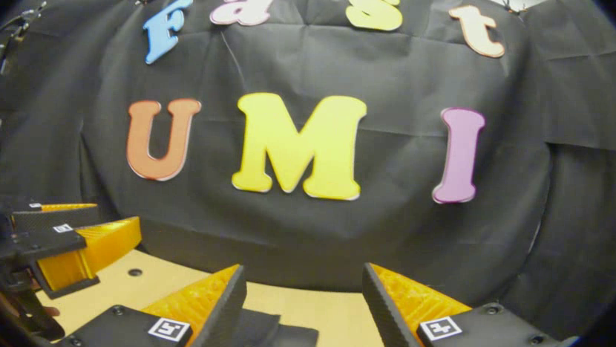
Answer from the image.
Looking at this photo, what's the depth of the spot at (250, 151)? Tell me briefly.
=> 65.0 centimetres.
Find the depth of the spot at (358, 209). Tell me briefly.
=> Depth: 62.6 centimetres.
What distance is the spot at (272, 287) from the camera at? Tell me briefly.
=> 70.2 centimetres from the camera.
For the spot at (124, 141) and the spot at (467, 139), which is farther from the camera? Tell me briefly.
=> The spot at (124, 141), by depth.
Which is closer to where the photo was taken from, the spot at (107, 163) or the spot at (456, 322)? Answer in a sentence.
=> That's the spot at (456, 322).
